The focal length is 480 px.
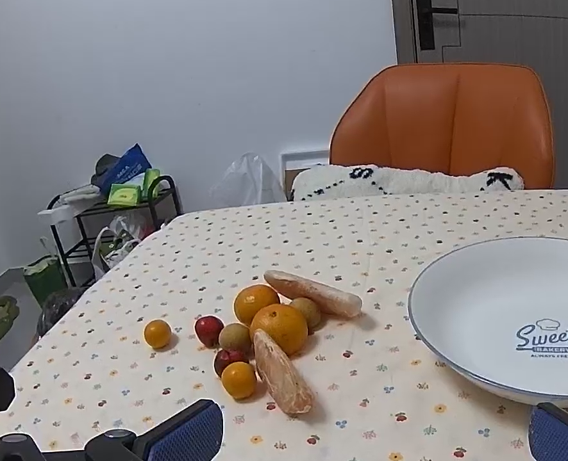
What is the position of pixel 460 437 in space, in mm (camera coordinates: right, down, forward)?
(101, 121, 246)

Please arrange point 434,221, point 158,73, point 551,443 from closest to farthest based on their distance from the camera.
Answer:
point 551,443
point 434,221
point 158,73

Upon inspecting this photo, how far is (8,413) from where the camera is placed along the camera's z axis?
347 mm

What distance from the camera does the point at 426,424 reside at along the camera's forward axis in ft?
0.86

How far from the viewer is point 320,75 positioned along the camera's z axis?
1806 mm

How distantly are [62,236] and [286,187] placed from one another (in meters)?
1.20

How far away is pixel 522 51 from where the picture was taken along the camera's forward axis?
1.55 metres

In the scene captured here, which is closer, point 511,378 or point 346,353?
point 511,378

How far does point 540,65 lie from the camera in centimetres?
155.3

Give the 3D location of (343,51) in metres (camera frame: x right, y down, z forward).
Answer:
(0.206, -0.694, 1.749)

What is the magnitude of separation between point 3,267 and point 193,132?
1.60m

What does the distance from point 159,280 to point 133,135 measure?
1733mm

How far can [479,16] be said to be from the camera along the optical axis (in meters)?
1.55

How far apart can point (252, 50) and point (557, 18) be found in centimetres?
118.4

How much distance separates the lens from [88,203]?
6.769 feet

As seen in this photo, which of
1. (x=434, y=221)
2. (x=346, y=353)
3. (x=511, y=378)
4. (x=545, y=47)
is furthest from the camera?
(x=545, y=47)

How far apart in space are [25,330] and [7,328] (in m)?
0.17

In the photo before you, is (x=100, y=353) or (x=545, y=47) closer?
(x=100, y=353)

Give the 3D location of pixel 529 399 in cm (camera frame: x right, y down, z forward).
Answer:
(13.1, 9.0, 22.1)

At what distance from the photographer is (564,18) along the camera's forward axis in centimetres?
144.9

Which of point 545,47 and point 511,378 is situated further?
point 545,47

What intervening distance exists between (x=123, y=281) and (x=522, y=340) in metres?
0.44

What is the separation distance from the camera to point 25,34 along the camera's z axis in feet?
6.64
